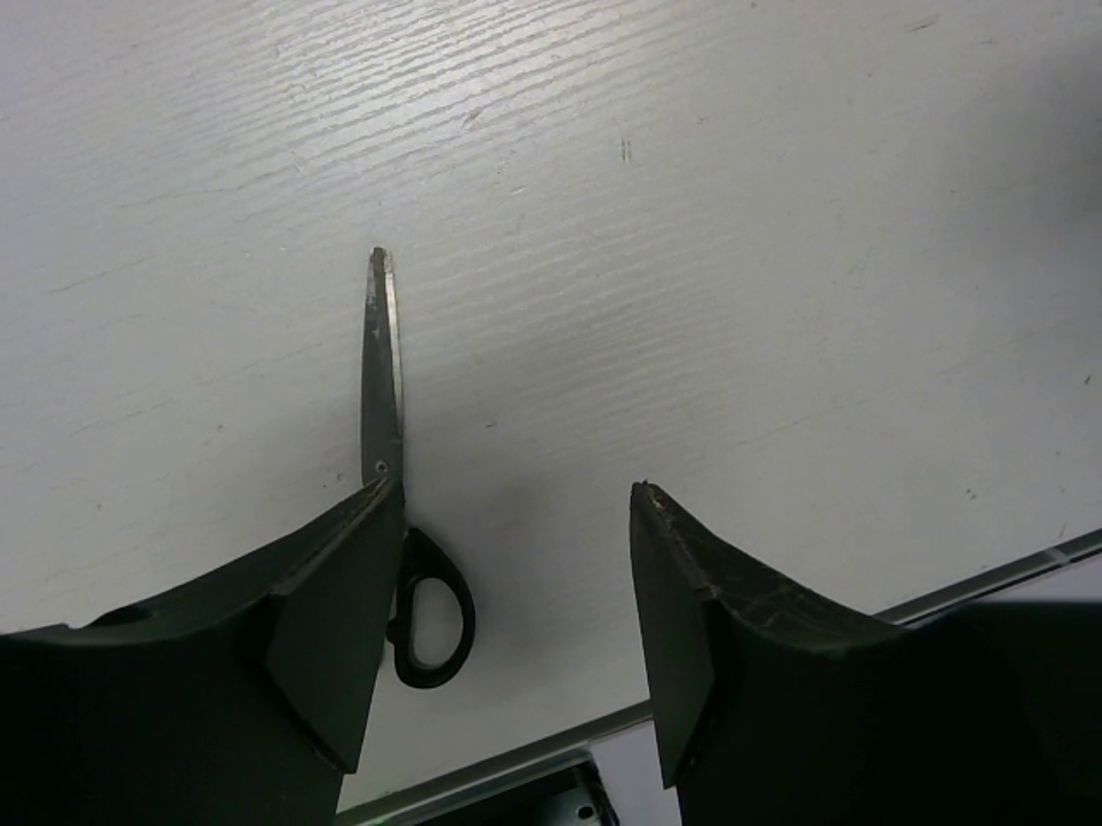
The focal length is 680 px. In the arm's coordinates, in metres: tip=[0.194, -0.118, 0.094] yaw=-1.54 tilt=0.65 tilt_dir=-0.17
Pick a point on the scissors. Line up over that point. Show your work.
Scissors: pixel (422, 563)
Going straight down, the gripper lands at: (486, 407)
Gap right in the picture ≈ -0.025 m
Gap up in the picture ≈ -0.056 m
Picture right, in the arm's axes = (cos(yaw), sin(yaw)) = (cos(-1.54), sin(-1.54)) = (0.031, -1.000)
Picture up, in the arm's axes = (-sin(yaw), cos(yaw)) = (1.000, 0.031)
Move = gap right · picture right + gap up · picture up = -0.025 · (0.031, -1.000) + (-0.056) · (1.000, 0.031) = (-0.057, 0.023) m
Target = tip + move = (0.194, -0.118) + (-0.057, 0.023) = (0.137, -0.095) m
Length of the move = √((-0.057)² + 0.023²) = 0.061 m
Lined up to begin with (within 0.02 m)? 0.061 ≥ 0.02, so no
